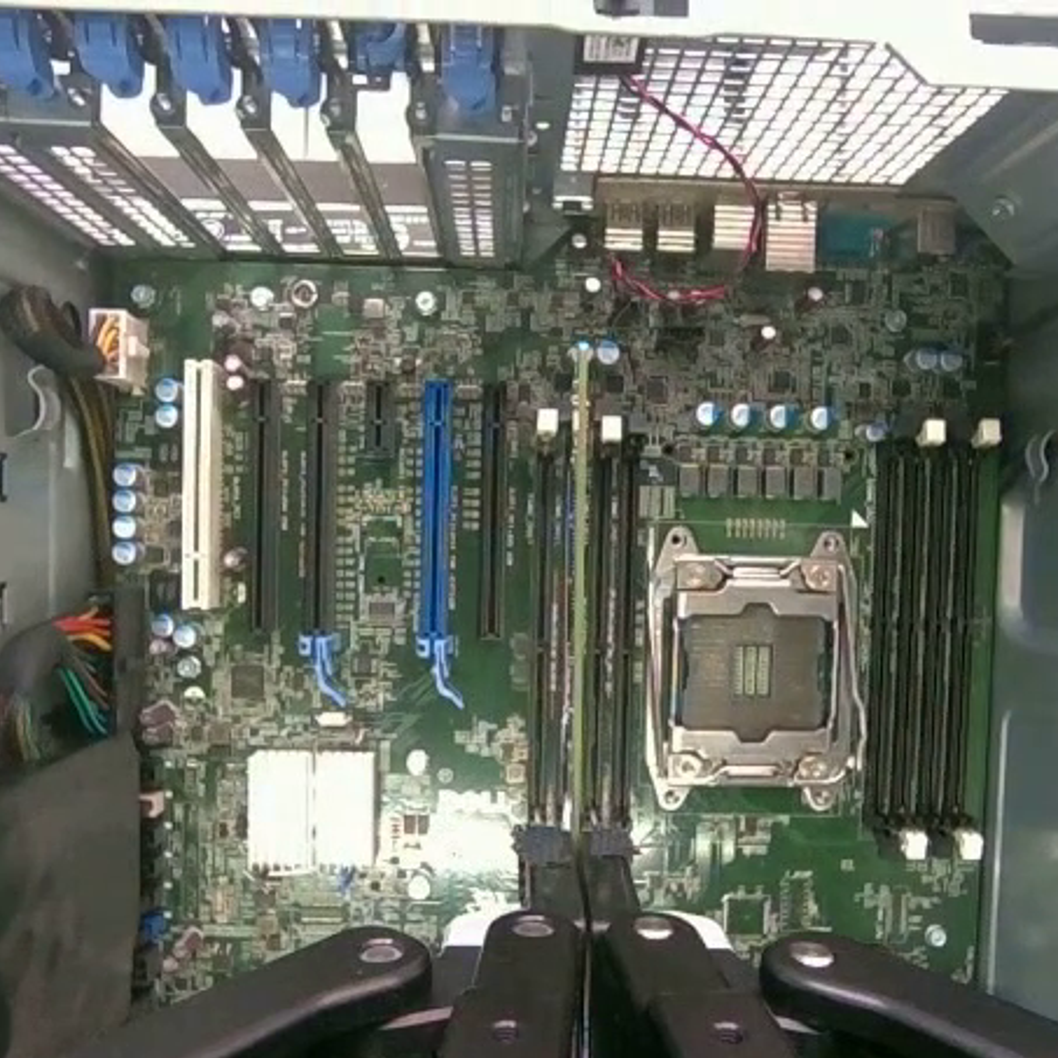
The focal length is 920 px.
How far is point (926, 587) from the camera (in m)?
0.339
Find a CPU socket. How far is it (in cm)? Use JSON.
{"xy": [753, 659], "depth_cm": 33.7}
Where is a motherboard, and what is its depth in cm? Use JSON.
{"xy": [503, 554], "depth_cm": 33.4}
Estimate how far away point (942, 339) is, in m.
0.338
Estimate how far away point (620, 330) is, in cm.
33.3
